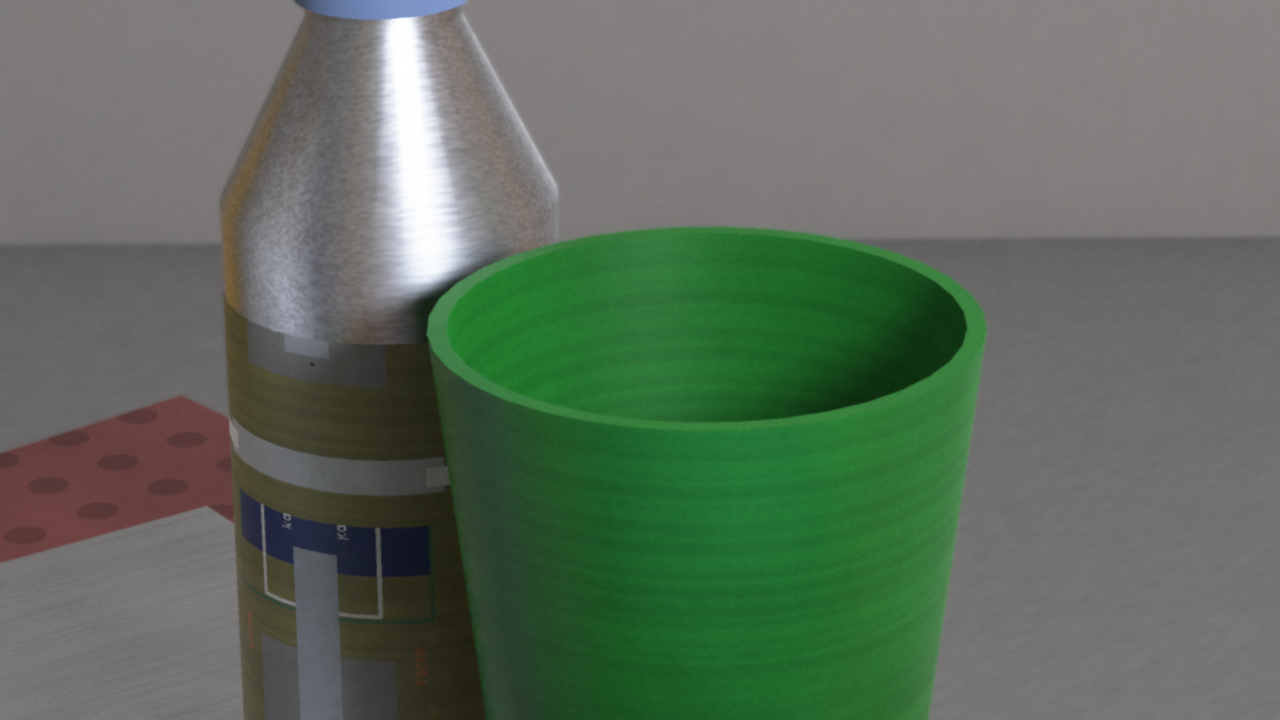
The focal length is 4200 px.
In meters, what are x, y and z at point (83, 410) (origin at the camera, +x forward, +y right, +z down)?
(2.742, -0.364, 0.033)

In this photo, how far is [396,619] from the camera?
2.306ft

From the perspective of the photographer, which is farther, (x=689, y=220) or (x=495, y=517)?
(x=689, y=220)

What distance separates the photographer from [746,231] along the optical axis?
0.684 meters

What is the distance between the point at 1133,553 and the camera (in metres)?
2.520

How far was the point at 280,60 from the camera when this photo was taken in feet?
9.785

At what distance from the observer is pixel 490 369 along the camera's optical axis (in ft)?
2.192

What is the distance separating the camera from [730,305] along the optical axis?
687 millimetres

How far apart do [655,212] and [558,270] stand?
7.705ft

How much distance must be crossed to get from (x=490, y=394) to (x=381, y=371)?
0.068m

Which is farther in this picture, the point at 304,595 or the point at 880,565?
the point at 304,595

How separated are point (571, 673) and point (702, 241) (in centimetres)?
8.6

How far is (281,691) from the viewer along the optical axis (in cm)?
71.7

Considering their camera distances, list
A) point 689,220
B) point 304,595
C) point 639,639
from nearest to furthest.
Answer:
point 639,639, point 304,595, point 689,220

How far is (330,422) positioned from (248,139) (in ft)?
0.163

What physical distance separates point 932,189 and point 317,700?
232.7cm

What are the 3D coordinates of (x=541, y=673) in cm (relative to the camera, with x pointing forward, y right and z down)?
(63.8, -1.5, 4.8)

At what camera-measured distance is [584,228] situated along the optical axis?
3029 millimetres

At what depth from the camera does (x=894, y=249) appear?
3010 millimetres

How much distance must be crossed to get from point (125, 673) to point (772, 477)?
0.214 meters

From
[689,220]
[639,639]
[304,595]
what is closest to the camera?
[639,639]

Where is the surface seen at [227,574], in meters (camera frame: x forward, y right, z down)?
(0.828, -0.081, 0.042)

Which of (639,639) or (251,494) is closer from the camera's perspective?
(639,639)
